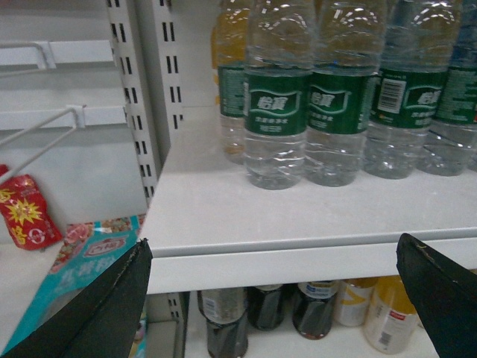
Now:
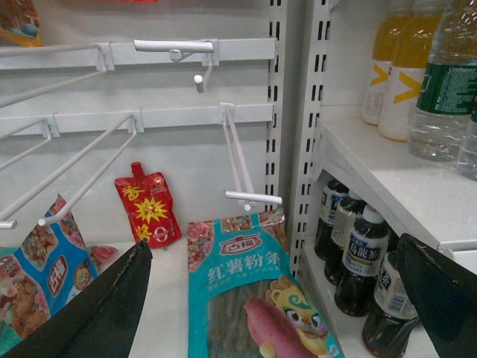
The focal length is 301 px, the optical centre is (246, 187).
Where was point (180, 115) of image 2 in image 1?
[28, 117]
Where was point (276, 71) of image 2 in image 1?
[130, 73]
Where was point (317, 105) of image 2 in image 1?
[178, 107]
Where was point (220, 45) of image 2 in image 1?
[52, 48]
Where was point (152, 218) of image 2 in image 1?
[25, 220]
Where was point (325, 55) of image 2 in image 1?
[175, 56]
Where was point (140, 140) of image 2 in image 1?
[3, 142]
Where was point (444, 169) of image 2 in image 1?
[237, 173]
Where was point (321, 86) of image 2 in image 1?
[178, 87]
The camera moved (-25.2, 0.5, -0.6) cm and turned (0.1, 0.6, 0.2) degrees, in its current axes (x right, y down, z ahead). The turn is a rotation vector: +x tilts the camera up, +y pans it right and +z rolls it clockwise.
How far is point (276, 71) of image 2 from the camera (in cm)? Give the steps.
Match in image 1: (130, 73)
Lens distortion: small
With the camera's turn undone = (130, 73) rotated by (-0.1, -0.6, -0.2) degrees = (126, 74)
Shift in x = 126 - 276 = -150 px
Pixels from centre = 126 - 246 = -120 px
Depth = (focal length · move right - pixels from centre · move ahead) / shift = (301 · (-25.2) - (-120) · (-0.6)) / (-150) = (-7585.2 - 72) / (-150) = -7657.2 / (-150) = 51.0 cm
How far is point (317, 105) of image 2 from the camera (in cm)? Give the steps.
Match in image 1: (178, 107)
Lens distortion: small
With the camera's turn undone = (178, 107) rotated by (-0.1, -0.6, -0.2) degrees = (174, 108)
Shift in x = 174 - 317 = -143 px
Pixels from centre = 174 - 246 = -72 px
Depth = (focal length · move right - pixels from centre · move ahead) / shift = (301 · (-25.2) - (-72) · (-0.6)) / (-143) = (-7585.2 - 43.2) / (-143) = -7628.4 / (-143) = 53.3 cm
